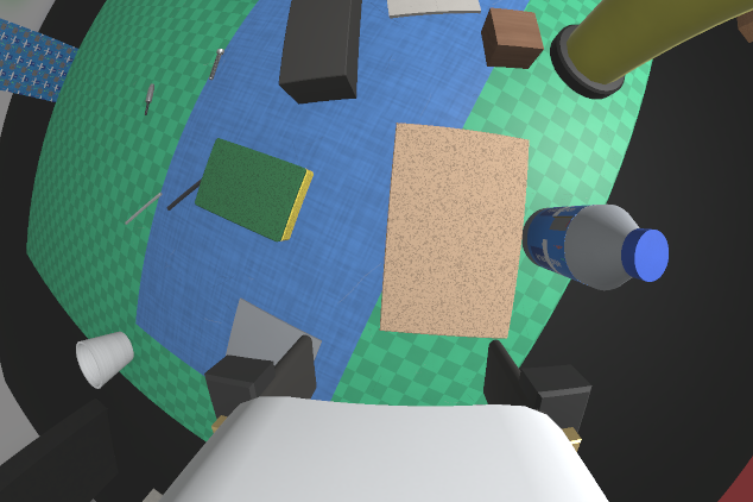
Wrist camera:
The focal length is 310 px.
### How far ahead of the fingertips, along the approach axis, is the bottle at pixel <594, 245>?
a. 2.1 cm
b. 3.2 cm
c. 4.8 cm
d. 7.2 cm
d

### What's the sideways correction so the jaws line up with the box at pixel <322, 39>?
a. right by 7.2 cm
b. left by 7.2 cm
b

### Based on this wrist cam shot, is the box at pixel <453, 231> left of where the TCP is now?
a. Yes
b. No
b

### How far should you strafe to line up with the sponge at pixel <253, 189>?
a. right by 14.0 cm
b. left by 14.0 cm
b

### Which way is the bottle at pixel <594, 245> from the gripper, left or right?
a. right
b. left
a

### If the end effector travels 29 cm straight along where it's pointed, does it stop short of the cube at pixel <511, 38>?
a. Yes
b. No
b

